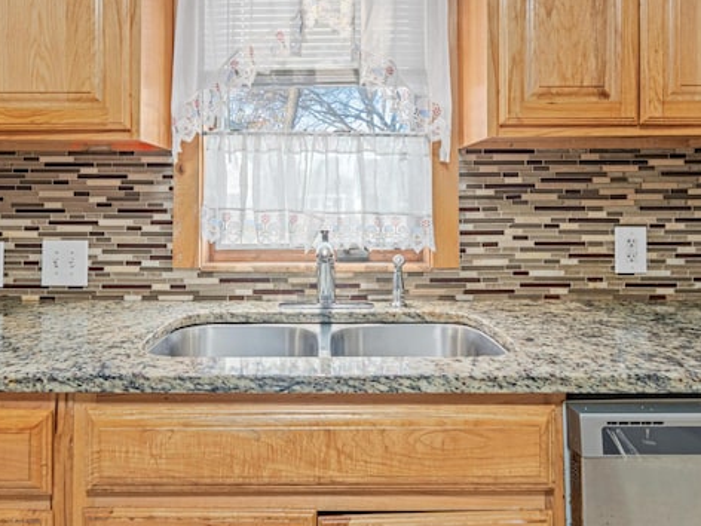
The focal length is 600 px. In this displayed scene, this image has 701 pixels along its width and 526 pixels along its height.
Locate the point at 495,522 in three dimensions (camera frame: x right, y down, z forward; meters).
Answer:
(0.22, 0.39, 0.92)

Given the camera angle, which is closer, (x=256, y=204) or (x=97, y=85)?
(x=97, y=85)

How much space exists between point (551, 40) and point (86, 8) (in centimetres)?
102

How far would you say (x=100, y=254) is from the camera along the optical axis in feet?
5.24

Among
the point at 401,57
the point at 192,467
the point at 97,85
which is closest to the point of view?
the point at 192,467

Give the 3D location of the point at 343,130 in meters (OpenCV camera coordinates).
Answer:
(-0.02, -0.37, 1.67)

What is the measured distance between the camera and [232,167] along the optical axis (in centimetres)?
164

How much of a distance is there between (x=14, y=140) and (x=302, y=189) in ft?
2.32

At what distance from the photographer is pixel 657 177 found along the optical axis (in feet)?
5.42

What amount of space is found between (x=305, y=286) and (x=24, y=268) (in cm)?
76

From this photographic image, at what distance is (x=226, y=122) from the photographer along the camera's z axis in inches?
64.9

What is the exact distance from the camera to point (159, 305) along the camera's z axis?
1573 mm

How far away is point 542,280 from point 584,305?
12 centimetres

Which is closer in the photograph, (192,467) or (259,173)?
(192,467)

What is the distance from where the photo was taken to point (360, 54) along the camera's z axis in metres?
1.59

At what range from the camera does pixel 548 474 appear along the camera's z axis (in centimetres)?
93

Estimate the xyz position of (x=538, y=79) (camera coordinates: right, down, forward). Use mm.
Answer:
(411, -403, 1330)

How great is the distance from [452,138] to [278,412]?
100cm

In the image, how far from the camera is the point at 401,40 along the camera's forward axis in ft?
5.23

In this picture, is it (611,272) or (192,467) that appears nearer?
(192,467)

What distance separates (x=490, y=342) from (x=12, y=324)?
103 centimetres

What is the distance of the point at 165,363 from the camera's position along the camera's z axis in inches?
37.3

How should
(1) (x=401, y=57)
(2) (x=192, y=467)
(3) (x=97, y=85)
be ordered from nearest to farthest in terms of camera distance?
(2) (x=192, y=467) < (3) (x=97, y=85) < (1) (x=401, y=57)
